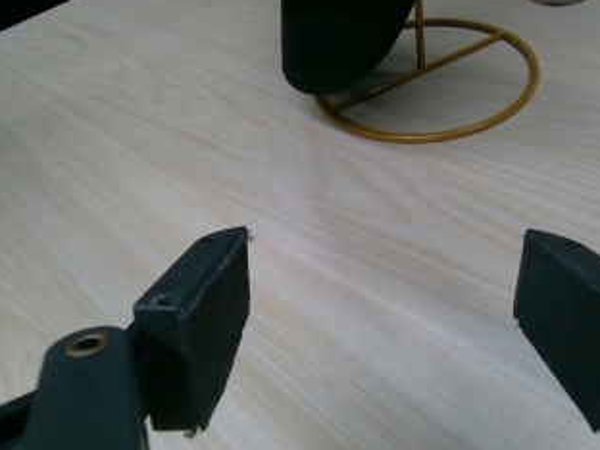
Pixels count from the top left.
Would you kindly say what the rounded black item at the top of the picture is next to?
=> It is next to a gold wire stand with a round base.
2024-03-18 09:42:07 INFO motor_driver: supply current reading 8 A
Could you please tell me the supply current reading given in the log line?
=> The supply current reading is 8 A.
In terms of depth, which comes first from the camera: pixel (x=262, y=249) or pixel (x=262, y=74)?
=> Pixel (x=262, y=249)
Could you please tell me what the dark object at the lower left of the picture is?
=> It is one of the gripper's black jaws.
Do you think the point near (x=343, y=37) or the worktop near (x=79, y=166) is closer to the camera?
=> The point near (x=343, y=37)
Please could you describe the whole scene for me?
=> The view looks down at a pale surface with a wood-grain pattern, with black gripper jaws at the lower left and right. Near the top, a rounded black item, only partly in view, is by a gold wire stand with a ring-shaped base. The area between the jaws is empty.
